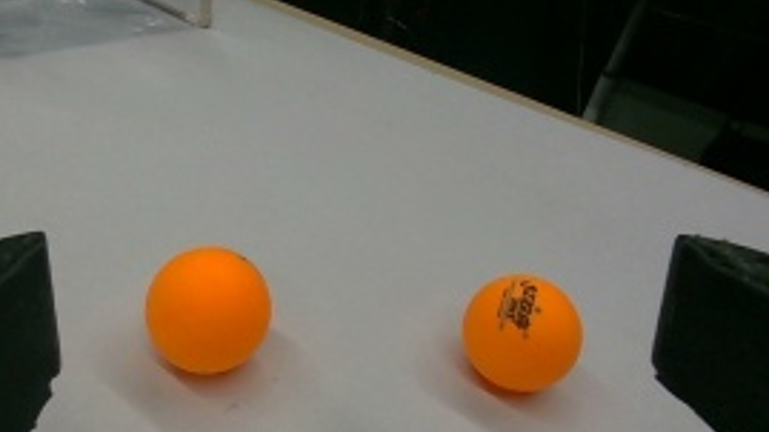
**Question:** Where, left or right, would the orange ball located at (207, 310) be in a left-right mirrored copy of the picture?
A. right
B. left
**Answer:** A. right

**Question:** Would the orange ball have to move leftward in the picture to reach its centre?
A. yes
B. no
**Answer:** B. no

